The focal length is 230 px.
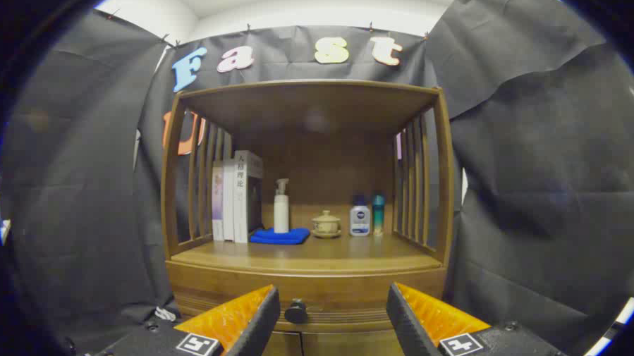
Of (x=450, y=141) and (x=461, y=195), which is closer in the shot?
(x=450, y=141)

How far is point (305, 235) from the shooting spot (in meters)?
0.60

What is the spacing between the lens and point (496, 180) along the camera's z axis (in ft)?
2.26

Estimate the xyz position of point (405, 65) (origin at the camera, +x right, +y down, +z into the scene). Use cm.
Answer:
(50.1, -79.4, 112.3)

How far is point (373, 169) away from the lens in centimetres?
71.5

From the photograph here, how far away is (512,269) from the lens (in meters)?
0.53

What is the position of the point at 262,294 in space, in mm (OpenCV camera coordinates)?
(-38, 86, 127)

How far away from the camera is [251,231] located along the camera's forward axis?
58.6cm

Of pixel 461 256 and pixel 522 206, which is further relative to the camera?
pixel 461 256

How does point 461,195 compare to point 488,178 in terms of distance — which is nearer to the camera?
point 488,178

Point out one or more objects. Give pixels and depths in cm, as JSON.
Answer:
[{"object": "pump bottle", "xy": [281, 208], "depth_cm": 66.5}, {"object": "blue cloth", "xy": [278, 236], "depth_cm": 55.8}, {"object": "drawer", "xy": [315, 301], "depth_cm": 33.3}, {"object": "countertop", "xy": [309, 259], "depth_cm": 42.8}, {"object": "lidded cup", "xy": [326, 223], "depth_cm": 62.7}]

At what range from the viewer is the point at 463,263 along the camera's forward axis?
816 mm

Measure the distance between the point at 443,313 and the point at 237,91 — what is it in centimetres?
48.2

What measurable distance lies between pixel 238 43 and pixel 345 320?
162.1 cm

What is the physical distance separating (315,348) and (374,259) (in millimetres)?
245

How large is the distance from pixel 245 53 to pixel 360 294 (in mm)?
1432

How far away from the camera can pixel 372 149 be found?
0.72 metres

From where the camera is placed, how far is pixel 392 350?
30.0 centimetres
